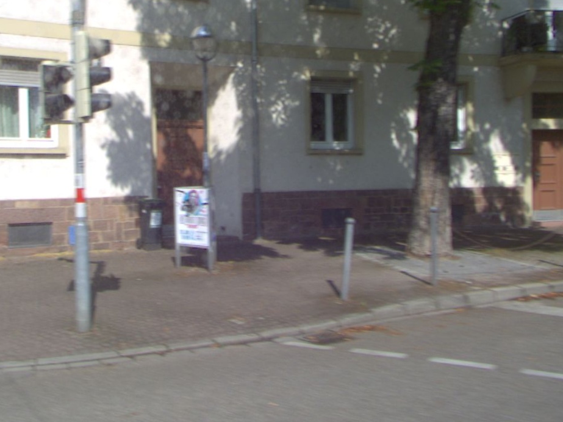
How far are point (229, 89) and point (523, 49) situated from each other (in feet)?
24.9

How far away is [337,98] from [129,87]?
5.46 meters

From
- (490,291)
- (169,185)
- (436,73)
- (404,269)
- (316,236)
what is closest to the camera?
(490,291)

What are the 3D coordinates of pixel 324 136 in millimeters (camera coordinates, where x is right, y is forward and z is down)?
(957, 14406, -1683)

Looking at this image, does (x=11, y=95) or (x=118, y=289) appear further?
(x=11, y=95)

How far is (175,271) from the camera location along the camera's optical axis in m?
9.15

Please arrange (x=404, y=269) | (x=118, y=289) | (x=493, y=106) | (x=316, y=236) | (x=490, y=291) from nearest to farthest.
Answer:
(x=118, y=289), (x=490, y=291), (x=404, y=269), (x=316, y=236), (x=493, y=106)

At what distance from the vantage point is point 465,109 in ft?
50.8

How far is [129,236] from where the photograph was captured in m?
11.1

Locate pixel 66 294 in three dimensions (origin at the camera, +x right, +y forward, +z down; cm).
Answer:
(-281, 755, 107)

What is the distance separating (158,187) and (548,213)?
1000 cm

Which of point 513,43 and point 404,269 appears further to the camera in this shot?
point 513,43

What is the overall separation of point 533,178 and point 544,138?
1134 mm

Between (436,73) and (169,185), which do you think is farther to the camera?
(169,185)

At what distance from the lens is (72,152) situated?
34.3 feet

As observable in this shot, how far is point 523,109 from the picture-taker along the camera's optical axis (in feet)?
52.1

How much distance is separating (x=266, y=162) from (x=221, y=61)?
7.39 feet

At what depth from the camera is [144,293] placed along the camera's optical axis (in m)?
7.71

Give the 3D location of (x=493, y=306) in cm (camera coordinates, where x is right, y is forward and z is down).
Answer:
(251, 798, 111)

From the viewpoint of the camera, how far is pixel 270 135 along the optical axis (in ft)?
42.5

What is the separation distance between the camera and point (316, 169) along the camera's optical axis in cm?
1355

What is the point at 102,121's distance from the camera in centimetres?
1069

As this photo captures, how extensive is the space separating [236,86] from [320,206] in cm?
316
